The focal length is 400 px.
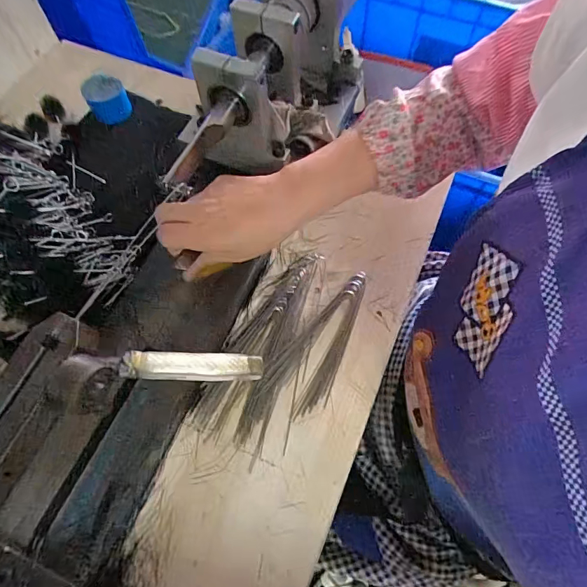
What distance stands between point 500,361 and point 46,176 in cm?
48.6

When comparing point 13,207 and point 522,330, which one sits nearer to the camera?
point 522,330

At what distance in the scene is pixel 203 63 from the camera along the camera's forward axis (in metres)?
0.317

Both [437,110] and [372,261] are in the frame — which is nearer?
[437,110]

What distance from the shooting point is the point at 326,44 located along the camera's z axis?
1.360 feet

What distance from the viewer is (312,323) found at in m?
0.420

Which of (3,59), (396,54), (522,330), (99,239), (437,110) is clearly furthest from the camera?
(396,54)

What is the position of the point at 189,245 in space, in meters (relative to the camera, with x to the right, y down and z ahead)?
(-0.091, -0.042, 0.351)

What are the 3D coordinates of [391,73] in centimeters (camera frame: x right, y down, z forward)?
(21.3, -47.5, 86.6)

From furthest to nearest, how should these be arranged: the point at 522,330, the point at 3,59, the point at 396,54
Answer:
1. the point at 396,54
2. the point at 3,59
3. the point at 522,330

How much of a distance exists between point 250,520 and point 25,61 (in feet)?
2.231

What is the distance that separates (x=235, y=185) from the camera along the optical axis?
0.350 meters

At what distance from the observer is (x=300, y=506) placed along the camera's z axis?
0.354 m

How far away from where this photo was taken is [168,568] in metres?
0.336

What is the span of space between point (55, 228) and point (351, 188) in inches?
11.85

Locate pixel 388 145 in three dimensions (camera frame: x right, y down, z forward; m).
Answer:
(0.079, -0.123, 0.334)

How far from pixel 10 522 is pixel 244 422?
18.8 centimetres

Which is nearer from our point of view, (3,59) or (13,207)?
(13,207)

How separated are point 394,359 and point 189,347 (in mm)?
207

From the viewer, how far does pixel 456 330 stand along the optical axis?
0.877 ft

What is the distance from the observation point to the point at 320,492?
0.359 m

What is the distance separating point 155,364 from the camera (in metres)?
0.264

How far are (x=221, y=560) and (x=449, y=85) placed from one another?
0.442 meters
